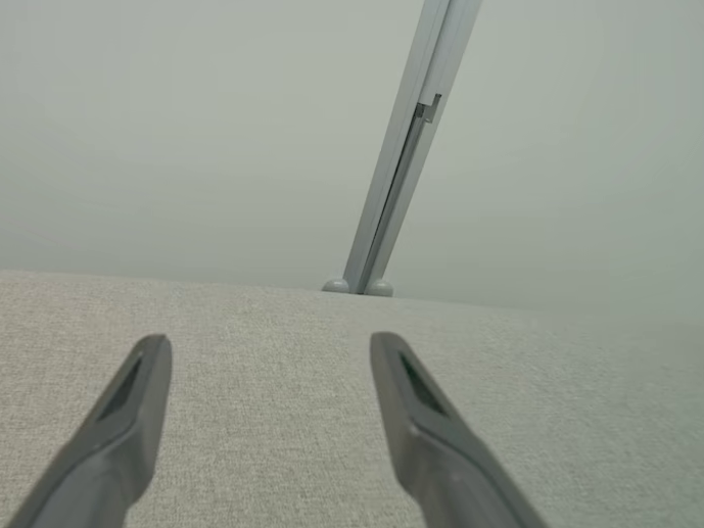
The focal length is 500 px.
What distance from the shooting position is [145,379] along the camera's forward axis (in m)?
0.084

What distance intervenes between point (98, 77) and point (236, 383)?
0.406 metres

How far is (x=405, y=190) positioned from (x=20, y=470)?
0.568 metres

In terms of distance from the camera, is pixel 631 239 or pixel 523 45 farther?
pixel 631 239

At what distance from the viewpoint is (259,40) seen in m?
0.537

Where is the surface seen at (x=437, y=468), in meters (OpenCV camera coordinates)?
(0.012, 0.029, 0.074)

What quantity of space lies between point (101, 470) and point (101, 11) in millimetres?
539

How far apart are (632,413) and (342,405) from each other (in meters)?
0.198

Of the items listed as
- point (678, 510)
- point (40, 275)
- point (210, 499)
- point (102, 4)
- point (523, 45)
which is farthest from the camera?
point (523, 45)

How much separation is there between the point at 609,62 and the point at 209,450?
2.242ft

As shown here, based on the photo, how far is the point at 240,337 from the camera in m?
0.306

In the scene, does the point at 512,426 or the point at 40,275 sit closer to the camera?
the point at 512,426

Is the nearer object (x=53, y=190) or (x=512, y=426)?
(x=512, y=426)

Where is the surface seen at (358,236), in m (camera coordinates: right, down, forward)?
(0.007, -0.036, 0.688)

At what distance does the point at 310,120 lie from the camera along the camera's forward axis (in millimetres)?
594

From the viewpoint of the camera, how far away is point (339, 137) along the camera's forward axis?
0.615 metres

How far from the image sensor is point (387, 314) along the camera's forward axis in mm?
389

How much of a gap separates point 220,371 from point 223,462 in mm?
65

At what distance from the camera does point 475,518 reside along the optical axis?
0.217 ft

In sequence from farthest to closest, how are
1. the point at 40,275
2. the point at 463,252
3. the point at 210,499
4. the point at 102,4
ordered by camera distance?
the point at 463,252
the point at 102,4
the point at 40,275
the point at 210,499

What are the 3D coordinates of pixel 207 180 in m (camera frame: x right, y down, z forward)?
(-0.170, -0.099, 0.586)

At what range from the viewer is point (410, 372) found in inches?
3.67

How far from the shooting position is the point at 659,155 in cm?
76.0
